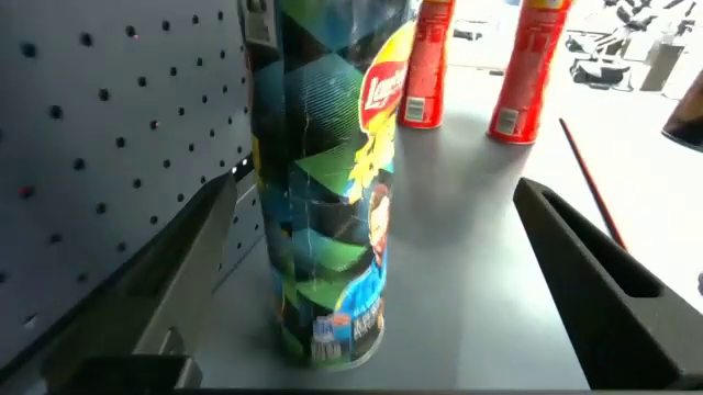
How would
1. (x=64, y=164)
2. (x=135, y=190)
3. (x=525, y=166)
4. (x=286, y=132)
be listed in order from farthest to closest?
(x=525, y=166), (x=135, y=190), (x=64, y=164), (x=286, y=132)

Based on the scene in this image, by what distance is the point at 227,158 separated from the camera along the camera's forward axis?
0.913ft

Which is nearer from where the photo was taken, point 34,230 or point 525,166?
point 34,230

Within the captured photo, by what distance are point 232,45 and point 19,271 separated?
0.613ft

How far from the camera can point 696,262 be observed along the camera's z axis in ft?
0.941

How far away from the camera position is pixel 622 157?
449 mm

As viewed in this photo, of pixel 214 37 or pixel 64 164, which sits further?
pixel 214 37

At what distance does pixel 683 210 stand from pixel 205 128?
0.450m

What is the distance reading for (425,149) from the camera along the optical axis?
46.6 cm

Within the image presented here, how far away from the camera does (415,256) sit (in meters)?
0.295

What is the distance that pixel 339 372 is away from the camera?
207 mm

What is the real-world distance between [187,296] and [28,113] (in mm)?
128

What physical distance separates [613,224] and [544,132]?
0.811ft

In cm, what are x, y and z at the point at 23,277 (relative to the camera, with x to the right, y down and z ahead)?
(-14.5, 3.2, 15.6)

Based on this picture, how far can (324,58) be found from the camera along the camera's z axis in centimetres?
11.7

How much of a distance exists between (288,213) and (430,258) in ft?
0.566

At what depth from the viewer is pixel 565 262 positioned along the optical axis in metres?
0.096

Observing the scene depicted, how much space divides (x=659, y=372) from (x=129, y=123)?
9.09 inches

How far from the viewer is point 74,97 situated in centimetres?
16.1

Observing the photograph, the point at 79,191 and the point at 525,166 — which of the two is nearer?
the point at 79,191

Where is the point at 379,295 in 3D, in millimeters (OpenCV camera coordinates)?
(16, 49, 193)

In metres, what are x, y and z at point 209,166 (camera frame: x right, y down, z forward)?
(-0.103, -0.028, 0.260)

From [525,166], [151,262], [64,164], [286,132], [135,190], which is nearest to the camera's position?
[151,262]
